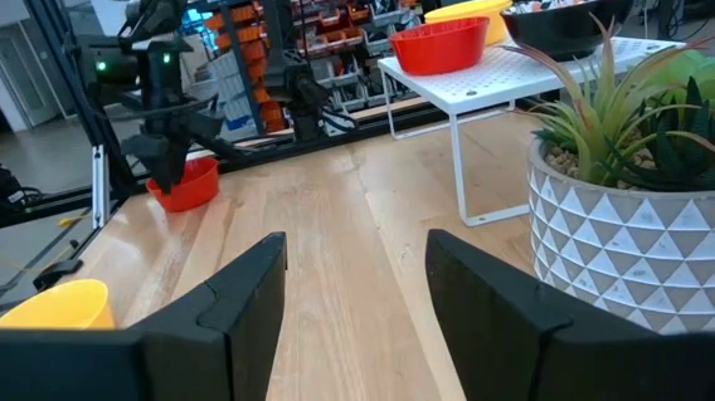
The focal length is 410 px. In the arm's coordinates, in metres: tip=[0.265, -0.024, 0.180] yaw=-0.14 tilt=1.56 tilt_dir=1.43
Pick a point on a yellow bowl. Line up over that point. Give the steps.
Yellow bowl: pixel (69, 307)
Spot straight below the gripper: below the picture
Offset right in the picture: about -0.306 m
Offset up in the picture: about 0.243 m
Picture right, in the arm's axes = (cos(yaw), sin(yaw)) = (cos(-0.14), sin(-0.14)) = (0.990, -0.140)
Picture up, in the arm's axes = (-sin(yaw), cos(yaw)) = (0.140, 0.990)
Move = offset right * picture right + offset up * picture up = -0.306 * (0.990, -0.140) + 0.243 * (0.140, 0.990) = (-0.269, 0.283) m
New position = tip + move = (0.265, -0.024) + (-0.269, 0.283) = (-0.004, 0.259) m
Distance to move = sqrt((-0.269)^2 + 0.283^2) = 0.390 m
Lined up to begin with (within 0.02 m)? 0.390 >= 0.02, so no
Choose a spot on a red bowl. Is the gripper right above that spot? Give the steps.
Red bowl: pixel (436, 48)
Spot straight below the gripper: below the picture
Offset right in the picture: about 0.130 m
Offset up in the picture: about 0.395 m
Picture right, in the arm's axes = (cos(yaw), sin(yaw)) = (cos(-0.14), sin(-0.14)) = (0.990, -0.140)
Picture up, in the arm's axes = (-sin(yaw), cos(yaw)) = (0.140, 0.990)
Move = offset right * picture right + offset up * picture up = 0.130 * (0.990, -0.140) + 0.395 * (0.140, 0.990) = (0.184, 0.373) m
New position = tip + move = (0.265, -0.024) + (0.184, 0.373) = (0.449, 0.349) m
Distance to move = sqrt(0.184^2 + 0.373^2) = 0.416 m
Lined up (within 0.02 m)? 0.416 >= 0.02, so no
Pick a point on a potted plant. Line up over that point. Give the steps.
Potted plant: pixel (621, 175)
Spot straight below the gripper: below the picture
Offset right in the picture: about 0.147 m
Offset up in the picture: about 0.113 m
Picture right, in the arm's axes = (cos(yaw), sin(yaw)) = (cos(-0.14), sin(-0.14)) = (0.990, -0.140)
Picture up, in the arm's axes = (-sin(yaw), cos(yaw)) = (0.140, 0.990)
Move = offset right * picture right + offset up * picture up = 0.147 * (0.990, -0.140) + 0.113 * (0.140, 0.990) = (0.161, 0.091) m
New position = tip + move = (0.265, -0.024) + (0.161, 0.091) = (0.426, 0.067) m
Distance to move = sqrt(0.161^2 + 0.091^2) = 0.185 m
Lined up to begin with (within 0.02 m)? 0.185 >= 0.02, so no
